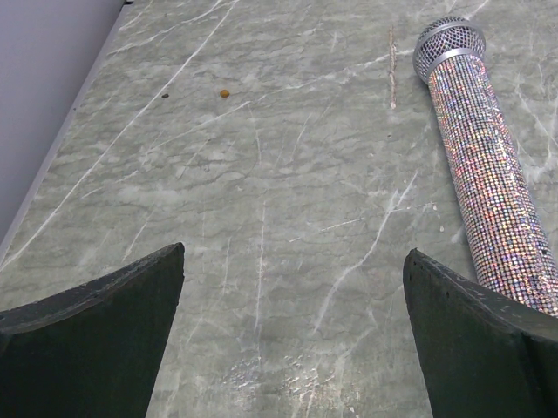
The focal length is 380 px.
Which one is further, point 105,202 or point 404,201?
point 105,202

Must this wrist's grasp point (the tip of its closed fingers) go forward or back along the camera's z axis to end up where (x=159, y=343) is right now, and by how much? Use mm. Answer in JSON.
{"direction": "back", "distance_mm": 20}

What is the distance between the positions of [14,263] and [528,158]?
14.54 inches

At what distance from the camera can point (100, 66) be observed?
382 mm

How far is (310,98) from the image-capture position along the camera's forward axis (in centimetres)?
31.1

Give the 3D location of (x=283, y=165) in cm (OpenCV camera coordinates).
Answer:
(0.4, -3.2, 28.0)

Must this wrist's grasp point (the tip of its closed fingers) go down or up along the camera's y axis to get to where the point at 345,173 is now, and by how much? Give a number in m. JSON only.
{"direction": "up", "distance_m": 0.044}

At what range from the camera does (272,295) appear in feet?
0.760

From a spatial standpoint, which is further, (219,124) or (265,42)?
(265,42)

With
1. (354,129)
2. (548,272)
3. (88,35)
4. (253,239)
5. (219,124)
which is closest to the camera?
(548,272)

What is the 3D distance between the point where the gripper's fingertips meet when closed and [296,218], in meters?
0.108

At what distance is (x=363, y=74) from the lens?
0.315 metres

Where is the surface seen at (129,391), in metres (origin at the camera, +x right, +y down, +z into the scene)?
(-0.042, 0.052, 0.109)

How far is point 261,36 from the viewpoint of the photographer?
0.364 metres

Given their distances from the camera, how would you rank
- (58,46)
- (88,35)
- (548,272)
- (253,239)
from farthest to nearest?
(88,35), (58,46), (253,239), (548,272)

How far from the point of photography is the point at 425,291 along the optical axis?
0.119m

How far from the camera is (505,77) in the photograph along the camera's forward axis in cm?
28.8

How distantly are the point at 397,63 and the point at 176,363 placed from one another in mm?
284

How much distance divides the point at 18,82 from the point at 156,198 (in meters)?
0.176

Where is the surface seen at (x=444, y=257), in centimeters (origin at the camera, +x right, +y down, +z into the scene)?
(10.2, 3.0, 22.4)

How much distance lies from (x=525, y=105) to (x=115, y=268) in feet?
1.048

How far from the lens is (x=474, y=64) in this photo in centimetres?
24.5

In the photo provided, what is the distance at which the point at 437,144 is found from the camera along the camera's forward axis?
267 mm

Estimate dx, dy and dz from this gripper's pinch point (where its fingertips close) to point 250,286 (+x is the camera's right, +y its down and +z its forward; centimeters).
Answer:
(-2.3, 3.0, 8.8)

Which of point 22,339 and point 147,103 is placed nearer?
point 22,339

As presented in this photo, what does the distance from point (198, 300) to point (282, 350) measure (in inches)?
2.46

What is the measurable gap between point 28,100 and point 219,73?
0.556 feet
